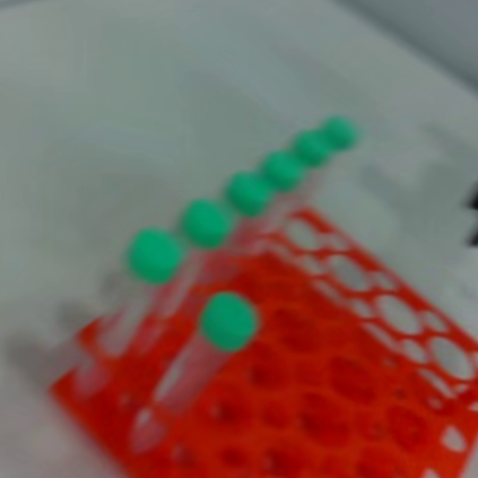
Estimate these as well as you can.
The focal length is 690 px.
The image puts the round green cap at pixel (228, 318) at a depth of 26 cm.
The round green cap at pixel (228, 318) is roughly 2 cm across.
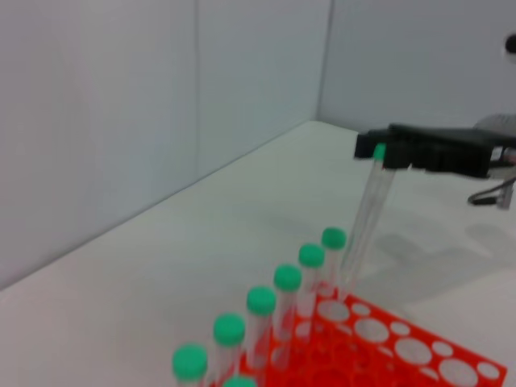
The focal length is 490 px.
The image puts the round green cap at pixel (230, 326) at a depth of 32 cm.
